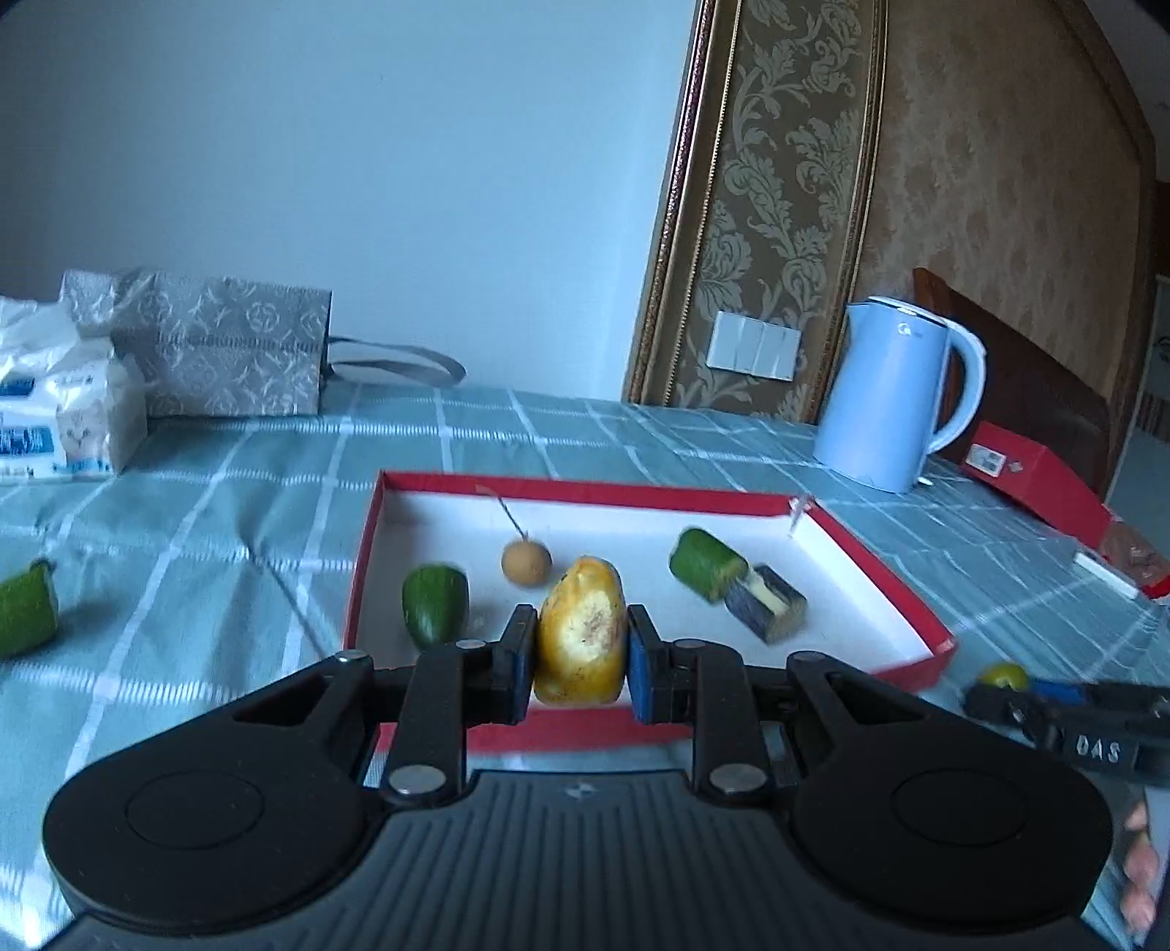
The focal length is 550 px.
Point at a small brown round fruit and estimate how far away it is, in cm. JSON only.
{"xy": [526, 562], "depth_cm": 28.0}
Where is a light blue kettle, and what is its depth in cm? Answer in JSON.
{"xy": [896, 396], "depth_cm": 58.2}
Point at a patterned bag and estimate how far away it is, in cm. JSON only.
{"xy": [219, 350], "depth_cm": 40.6}
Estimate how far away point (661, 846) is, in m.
0.05
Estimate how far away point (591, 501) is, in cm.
36.5
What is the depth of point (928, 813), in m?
0.04
